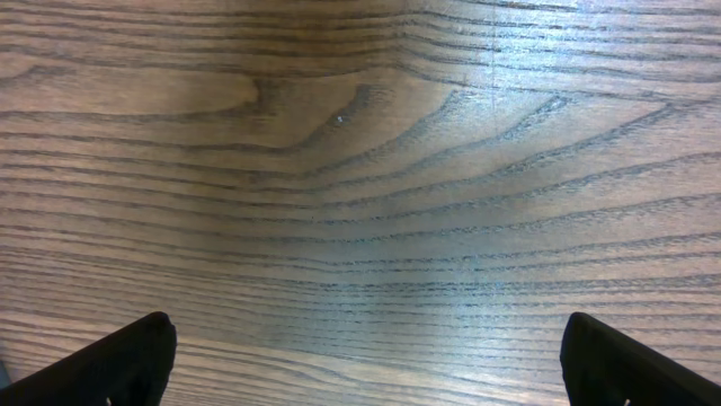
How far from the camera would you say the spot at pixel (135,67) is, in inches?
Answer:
I'd estimate 5.1 in.
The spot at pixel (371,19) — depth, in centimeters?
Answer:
It's about 11.4 cm away.
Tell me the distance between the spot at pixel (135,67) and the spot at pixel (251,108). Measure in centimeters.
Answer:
Estimated: 4.4 cm.
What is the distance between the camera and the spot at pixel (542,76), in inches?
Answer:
That's 4.5 in.
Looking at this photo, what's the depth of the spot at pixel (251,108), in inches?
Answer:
Depth: 5.1 in.
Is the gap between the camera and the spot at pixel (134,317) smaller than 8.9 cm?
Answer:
No
